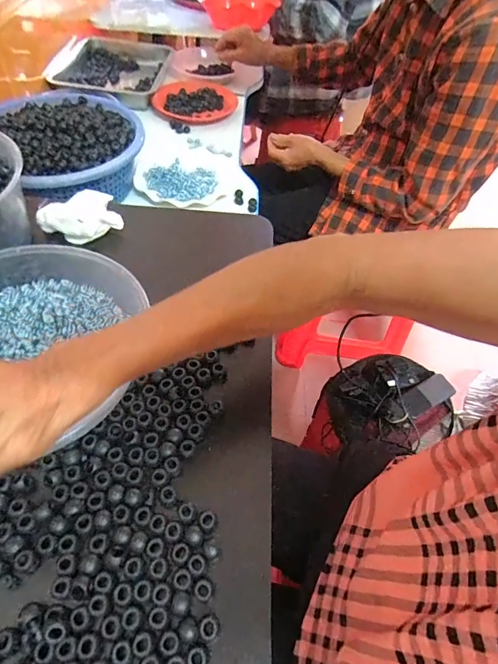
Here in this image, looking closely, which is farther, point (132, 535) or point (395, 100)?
point (395, 100)

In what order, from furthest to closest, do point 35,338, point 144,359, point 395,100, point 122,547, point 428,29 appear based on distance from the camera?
point 395,100 > point 428,29 > point 35,338 > point 122,547 > point 144,359

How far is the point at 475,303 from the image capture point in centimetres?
24.0

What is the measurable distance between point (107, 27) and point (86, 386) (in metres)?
1.322

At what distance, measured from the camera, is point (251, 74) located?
104.7 cm

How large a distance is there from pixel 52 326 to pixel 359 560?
1.205 feet

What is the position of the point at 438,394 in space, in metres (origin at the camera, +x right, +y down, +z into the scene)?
(0.396, 0.132, 0.821)

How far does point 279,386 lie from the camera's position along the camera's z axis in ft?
4.176

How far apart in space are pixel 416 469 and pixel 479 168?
657 mm

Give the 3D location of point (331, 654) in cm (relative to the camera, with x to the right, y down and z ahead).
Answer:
(6.9, 27.1, 33.1)

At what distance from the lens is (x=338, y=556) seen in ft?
1.267

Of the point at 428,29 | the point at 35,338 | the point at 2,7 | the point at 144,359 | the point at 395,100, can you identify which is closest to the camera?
the point at 144,359

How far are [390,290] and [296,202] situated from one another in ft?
2.719

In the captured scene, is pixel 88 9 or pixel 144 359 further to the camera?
pixel 88 9

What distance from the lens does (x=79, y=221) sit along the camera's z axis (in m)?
0.480

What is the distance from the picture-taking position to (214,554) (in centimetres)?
28.8

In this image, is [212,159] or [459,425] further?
[459,425]

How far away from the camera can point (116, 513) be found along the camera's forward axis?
30.0 centimetres

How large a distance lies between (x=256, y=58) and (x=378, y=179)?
0.512 m

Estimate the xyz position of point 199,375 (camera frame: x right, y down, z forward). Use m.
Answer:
(-0.047, 0.041, 0.376)

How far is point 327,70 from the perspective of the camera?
0.985 metres

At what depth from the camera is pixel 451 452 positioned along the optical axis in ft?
0.994

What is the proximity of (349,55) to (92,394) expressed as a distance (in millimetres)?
1046
